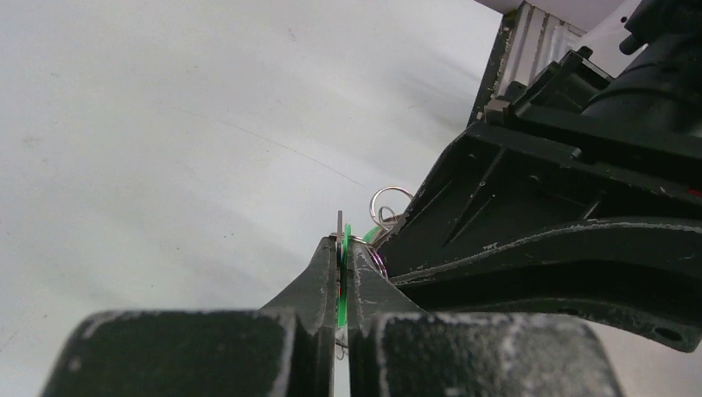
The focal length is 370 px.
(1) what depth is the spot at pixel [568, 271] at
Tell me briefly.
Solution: Close to 5.6 inches.
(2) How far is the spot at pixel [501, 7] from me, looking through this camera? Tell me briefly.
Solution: Depth: 26.7 inches.
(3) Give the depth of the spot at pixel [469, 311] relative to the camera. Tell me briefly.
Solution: Close to 6.2 inches.
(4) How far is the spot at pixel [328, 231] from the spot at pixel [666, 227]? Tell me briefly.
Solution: ~12.8 inches
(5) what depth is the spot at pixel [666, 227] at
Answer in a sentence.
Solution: I'd say 4.1 inches.
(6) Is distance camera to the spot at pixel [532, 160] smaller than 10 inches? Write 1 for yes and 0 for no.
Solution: 1
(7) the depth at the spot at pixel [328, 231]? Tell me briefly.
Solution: About 16.1 inches.
